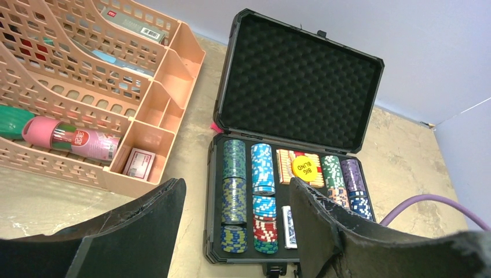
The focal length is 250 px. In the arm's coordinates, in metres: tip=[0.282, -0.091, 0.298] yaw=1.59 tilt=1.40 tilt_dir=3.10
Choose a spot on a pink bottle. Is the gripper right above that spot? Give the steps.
Pink bottle: pixel (48, 133)
Where the gripper would land: (170, 250)
Offset right in the image ≈ -0.194 m
Offset up in the image ≈ 0.131 m
Image right, in the arm's axes = (cos(yaw), sin(yaw)) = (cos(1.59), sin(1.59)) = (-0.019, 1.000)
Image up, in the arm's axes = (-sin(yaw), cos(yaw)) = (-1.000, -0.019)
Move = offset right × image right + offset up × image up = -0.194 × (-0.019, 1.000) + 0.131 × (-1.000, -0.019) = (-0.127, -0.196) m
Target = tip + move = (0.282, -0.091) + (-0.127, -0.196) = (0.155, -0.287) m
Distance to move = √((-0.127)² + (-0.196)²) = 0.234 m
Lined up (within 0.02 m)? 0.234 ≥ 0.02, so no
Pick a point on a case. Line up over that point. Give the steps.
Case: pixel (299, 84)
Where the gripper would land: (170, 250)
Offset right in the image ≈ 0.181 m
Offset up in the image ≈ 0.301 m
Image right, in the arm's axes = (cos(yaw), sin(yaw)) = (cos(1.59), sin(1.59)) = (-0.019, 1.000)
Image up, in the arm's axes = (-sin(yaw), cos(yaw)) = (-1.000, -0.019)
Move = offset right × image right + offset up × image up = 0.181 × (-0.019, 1.000) + 0.301 × (-1.000, -0.019) = (-0.304, 0.175) m
Target = tip + move = (0.282, -0.091) + (-0.304, 0.175) = (-0.022, 0.084) m
Distance to move = √((-0.304)² + 0.175²) = 0.351 m
Lined up before moving (within 0.02 m)? 0.351 ≥ 0.02, so no
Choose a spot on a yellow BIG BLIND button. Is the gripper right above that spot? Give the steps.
Yellow BIG BLIND button: pixel (304, 168)
Where the gripper would land: (170, 250)
Offset right in the image ≈ 0.199 m
Offset up in the image ≈ 0.139 m
Image right, in the arm's axes = (cos(yaw), sin(yaw)) = (cos(1.59), sin(1.59)) = (-0.019, 1.000)
Image up, in the arm's axes = (-sin(yaw), cos(yaw)) = (-1.000, -0.019)
Move = offset right × image right + offset up × image up = 0.199 × (-0.019, 1.000) + 0.139 × (-1.000, -0.019) = (-0.143, 0.196) m
Target = tip + move = (0.282, -0.091) + (-0.143, 0.196) = (0.139, 0.105) m
Distance to move = √((-0.143)² + 0.196²) = 0.243 m
Lined up (within 0.02 m)? 0.243 ≥ 0.02, so no
